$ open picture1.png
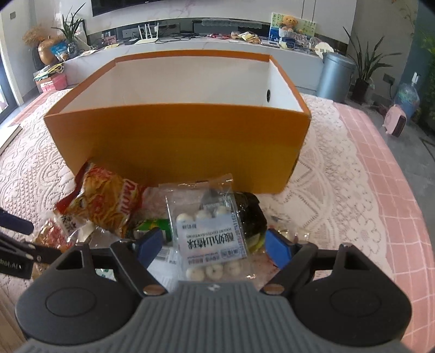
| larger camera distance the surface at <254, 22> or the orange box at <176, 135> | The surface at <254, 22>. |
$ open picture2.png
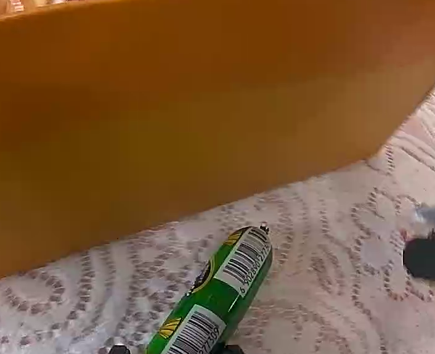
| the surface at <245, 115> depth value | 152 mm. |
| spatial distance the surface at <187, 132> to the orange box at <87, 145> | 34 mm. |
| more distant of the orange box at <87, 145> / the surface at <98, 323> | The surface at <98, 323>. |
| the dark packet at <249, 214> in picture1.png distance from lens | 204 mm. |
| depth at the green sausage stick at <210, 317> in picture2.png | 151 mm. |
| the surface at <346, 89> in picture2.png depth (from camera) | 171 mm. |
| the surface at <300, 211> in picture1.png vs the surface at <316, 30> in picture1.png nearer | The surface at <300, 211> in picture1.png. |
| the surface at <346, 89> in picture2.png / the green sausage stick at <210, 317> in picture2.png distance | 99 mm. |
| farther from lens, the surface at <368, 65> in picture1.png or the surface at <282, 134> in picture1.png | The surface at <368, 65> in picture1.png. |
